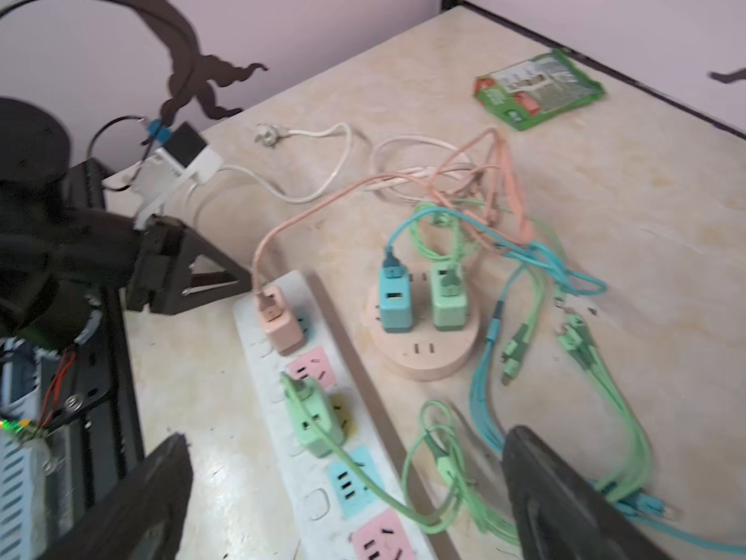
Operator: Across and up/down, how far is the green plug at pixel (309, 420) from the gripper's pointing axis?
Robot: left 0.023 meters / down 0.125 meters
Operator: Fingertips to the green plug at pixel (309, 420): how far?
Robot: 0.166 meters
